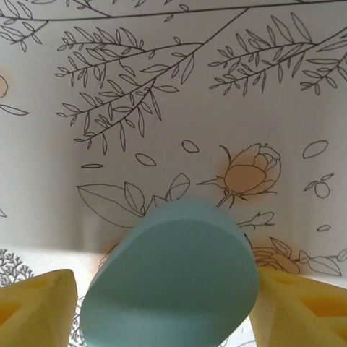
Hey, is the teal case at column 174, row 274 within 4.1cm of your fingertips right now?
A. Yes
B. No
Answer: A
